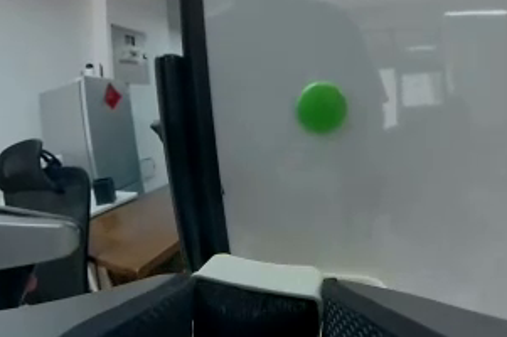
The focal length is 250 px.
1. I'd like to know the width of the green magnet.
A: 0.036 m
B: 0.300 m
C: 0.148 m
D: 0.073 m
A: 0.036 m
